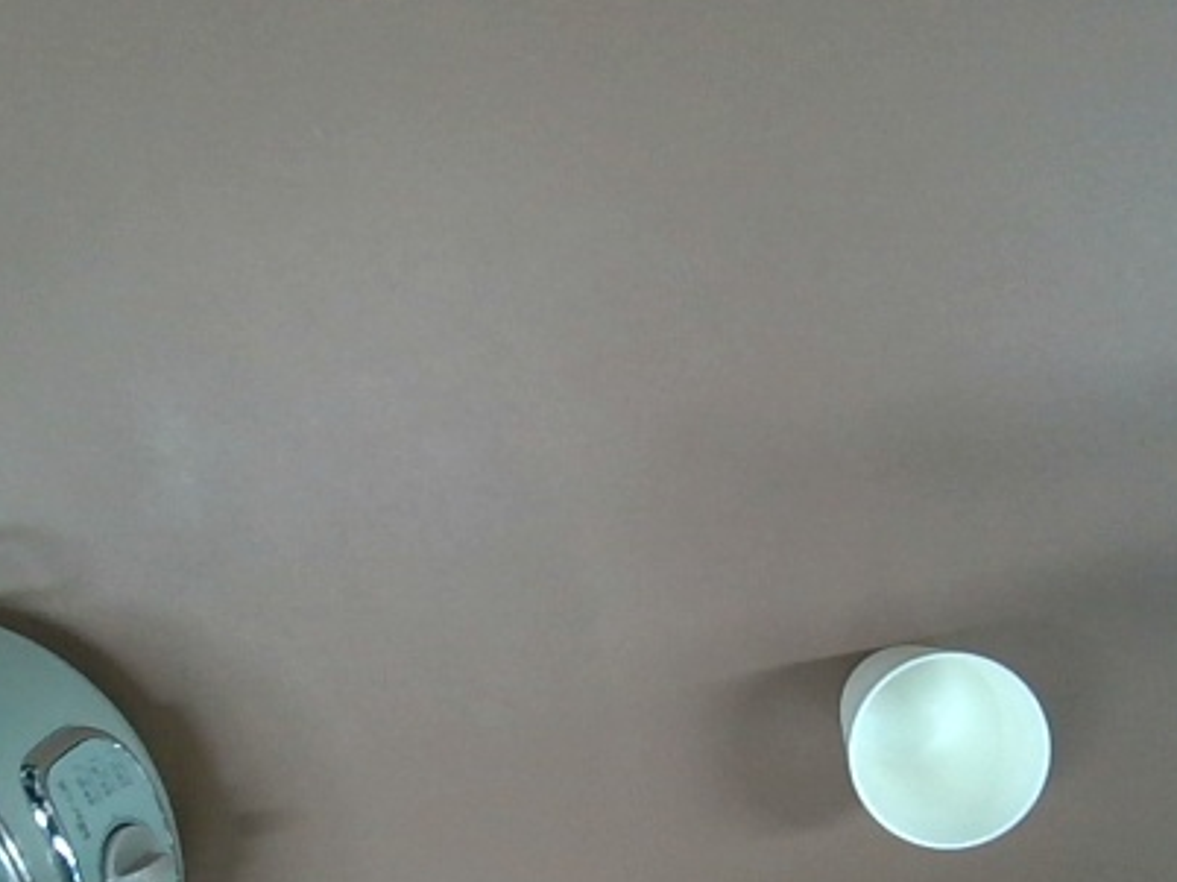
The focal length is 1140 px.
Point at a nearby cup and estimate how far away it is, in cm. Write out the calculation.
Location: (947, 748)
Endpoints: (840, 736), (1049, 763)
Span in the image = √((1049 - 840)² + (763 - 736)²) = 211 px
Actual span ≈ 8.1 cm
Depth = focal length × actual span / span in the image = 1140 × 8.1 / 211 = 43.8 cm
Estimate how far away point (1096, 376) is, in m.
0.495
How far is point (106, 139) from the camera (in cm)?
51.4
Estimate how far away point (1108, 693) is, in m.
0.512
